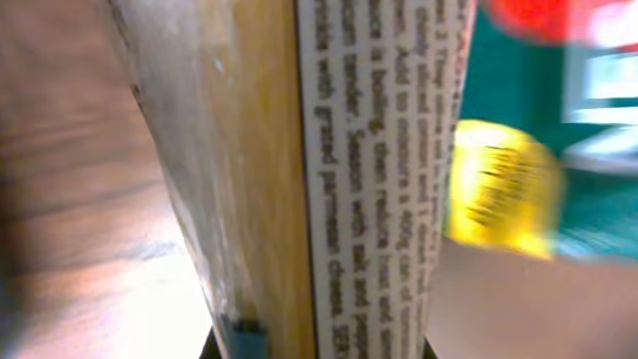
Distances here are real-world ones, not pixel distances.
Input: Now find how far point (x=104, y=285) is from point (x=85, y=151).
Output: 6.7 cm
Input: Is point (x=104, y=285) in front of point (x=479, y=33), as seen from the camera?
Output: no
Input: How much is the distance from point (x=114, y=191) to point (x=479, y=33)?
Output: 17.5 cm
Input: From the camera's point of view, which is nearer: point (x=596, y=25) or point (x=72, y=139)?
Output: point (x=596, y=25)
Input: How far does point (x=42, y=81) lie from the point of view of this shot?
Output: 16.7 cm
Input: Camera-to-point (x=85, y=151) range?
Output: 17.5 cm
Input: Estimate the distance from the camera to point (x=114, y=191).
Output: 17.9 cm
